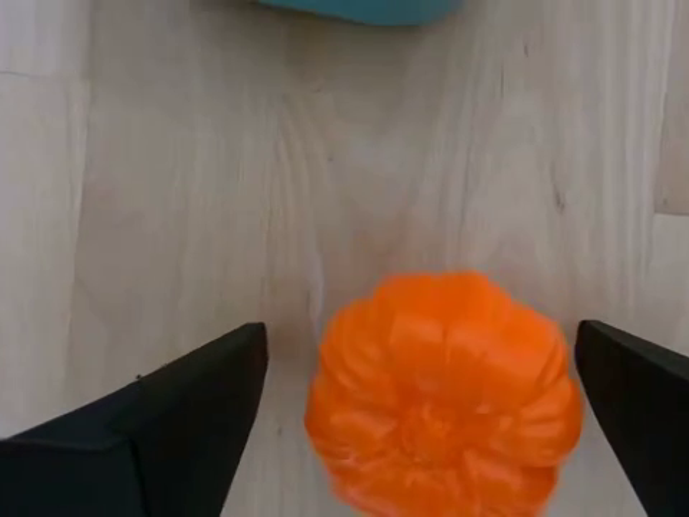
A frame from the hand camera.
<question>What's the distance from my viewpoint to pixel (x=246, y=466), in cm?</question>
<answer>11.5 cm</answer>
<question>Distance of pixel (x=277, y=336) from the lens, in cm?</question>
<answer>11.5 cm</answer>
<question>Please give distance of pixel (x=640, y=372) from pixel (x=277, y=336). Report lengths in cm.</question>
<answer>7.8 cm</answer>
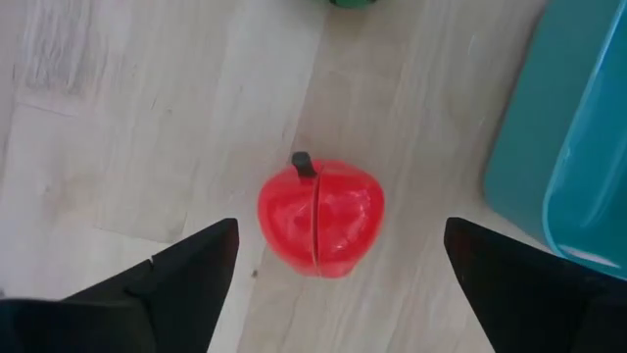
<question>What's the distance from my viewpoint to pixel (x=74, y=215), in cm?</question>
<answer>16.1 cm</answer>
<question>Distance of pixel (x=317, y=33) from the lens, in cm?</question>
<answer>16.2 cm</answer>
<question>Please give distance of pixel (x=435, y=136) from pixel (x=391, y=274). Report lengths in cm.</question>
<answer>8.3 cm</answer>
